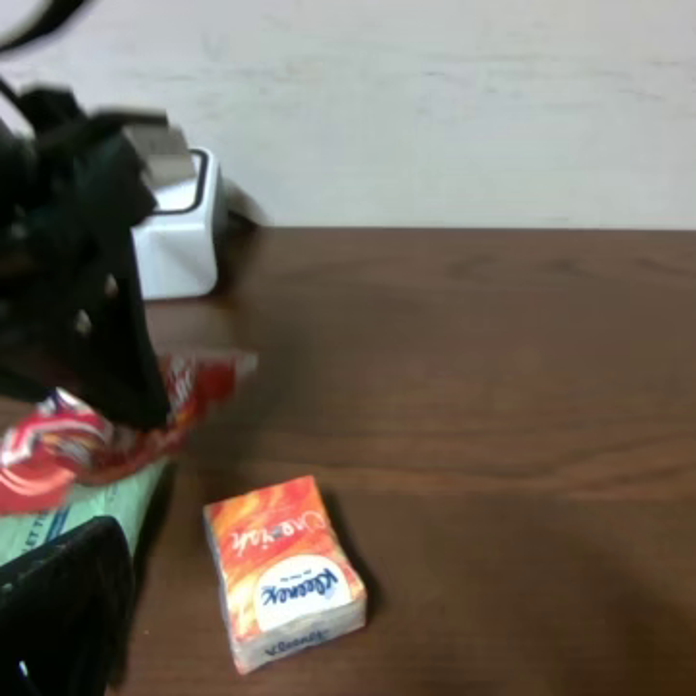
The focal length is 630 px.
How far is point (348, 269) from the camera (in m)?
0.528
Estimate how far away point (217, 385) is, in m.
0.287
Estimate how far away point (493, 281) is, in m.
0.509
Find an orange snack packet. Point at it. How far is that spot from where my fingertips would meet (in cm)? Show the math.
Where the fingertips would meet: pixel (437, 575), depth ≈ 9.5 cm
Orange snack packet: pixel (292, 586), depth ≈ 24.2 cm
Forward = object depth − fingertip depth = 24.2 − 9.5 = 14.7 cm
Right of the fingertips ≈ -5.6 cm
Down from the fingertips ≈ 5.8 cm
Straight-line distance = √(forward² + right² + down²) = √(14.7² + (-5.6)² + 5.8²) = 16.8 cm
